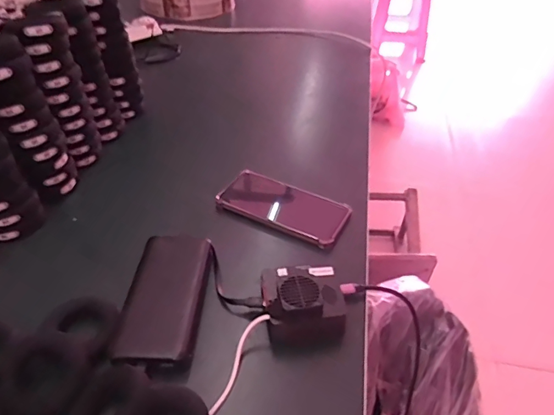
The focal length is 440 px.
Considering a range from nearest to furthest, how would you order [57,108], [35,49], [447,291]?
[35,49]
[57,108]
[447,291]

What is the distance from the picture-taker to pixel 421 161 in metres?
1.924

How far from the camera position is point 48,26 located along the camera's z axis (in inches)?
20.21

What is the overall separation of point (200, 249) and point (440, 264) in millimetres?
1731

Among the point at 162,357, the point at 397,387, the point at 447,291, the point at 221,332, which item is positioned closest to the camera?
the point at 162,357

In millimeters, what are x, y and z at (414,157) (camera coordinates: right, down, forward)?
(611, -223, 1926)

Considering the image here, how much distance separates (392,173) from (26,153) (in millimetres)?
1627

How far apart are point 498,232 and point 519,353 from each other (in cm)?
50.0

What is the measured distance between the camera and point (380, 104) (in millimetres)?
2046

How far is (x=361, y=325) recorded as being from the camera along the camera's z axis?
45.9 centimetres

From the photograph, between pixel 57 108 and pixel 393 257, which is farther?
pixel 393 257

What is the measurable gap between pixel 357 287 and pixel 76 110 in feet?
1.406

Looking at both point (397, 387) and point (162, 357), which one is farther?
point (397, 387)

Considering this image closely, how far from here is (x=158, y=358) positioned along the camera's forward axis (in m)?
0.398

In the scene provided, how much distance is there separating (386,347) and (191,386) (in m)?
0.695

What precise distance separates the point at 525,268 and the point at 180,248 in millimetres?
1802

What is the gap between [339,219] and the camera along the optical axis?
0.568m

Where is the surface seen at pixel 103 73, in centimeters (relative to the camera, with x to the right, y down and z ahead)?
(-26.2, -20.2, 66.4)

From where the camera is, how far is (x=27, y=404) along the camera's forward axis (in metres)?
0.366

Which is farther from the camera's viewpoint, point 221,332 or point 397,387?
point 397,387

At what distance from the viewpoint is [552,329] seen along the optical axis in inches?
69.49

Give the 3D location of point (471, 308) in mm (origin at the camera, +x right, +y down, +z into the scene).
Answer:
(850, 444, 1895)

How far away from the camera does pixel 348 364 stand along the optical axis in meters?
0.446
